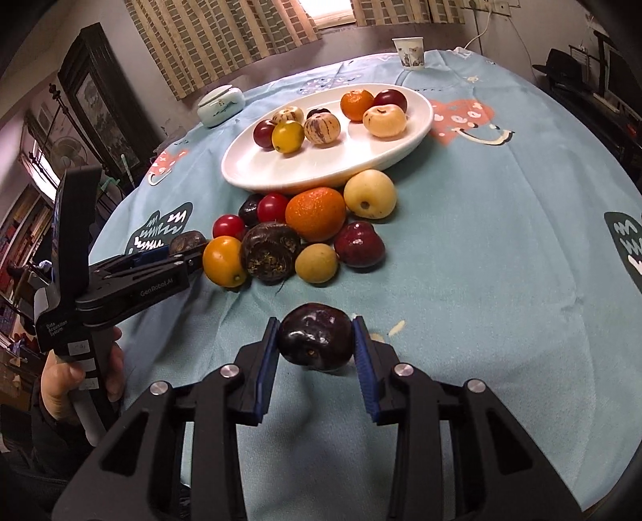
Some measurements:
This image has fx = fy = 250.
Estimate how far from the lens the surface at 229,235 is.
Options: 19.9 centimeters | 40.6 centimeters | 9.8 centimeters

19.9 centimeters

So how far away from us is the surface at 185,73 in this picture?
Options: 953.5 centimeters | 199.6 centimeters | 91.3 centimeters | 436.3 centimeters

91.3 centimeters

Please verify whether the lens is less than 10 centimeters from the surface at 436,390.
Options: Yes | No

Yes

